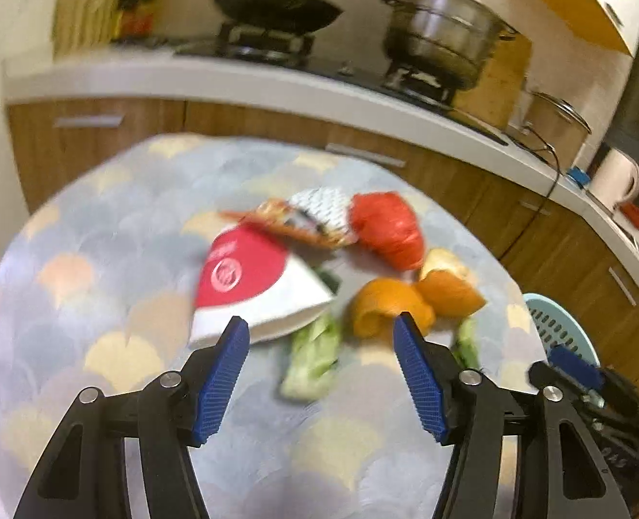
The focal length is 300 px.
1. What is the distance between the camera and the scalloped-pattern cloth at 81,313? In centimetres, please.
Approx. 16.1 cm
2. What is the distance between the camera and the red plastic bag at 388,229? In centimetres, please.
Approx. 26.1 cm
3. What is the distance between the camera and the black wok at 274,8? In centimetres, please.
Approx. 41.0 cm
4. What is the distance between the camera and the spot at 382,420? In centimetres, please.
Approx. 18.0 cm
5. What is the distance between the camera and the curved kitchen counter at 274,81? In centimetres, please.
Approx. 35.8 cm
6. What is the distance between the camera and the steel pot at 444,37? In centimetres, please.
Approx. 49.8 cm
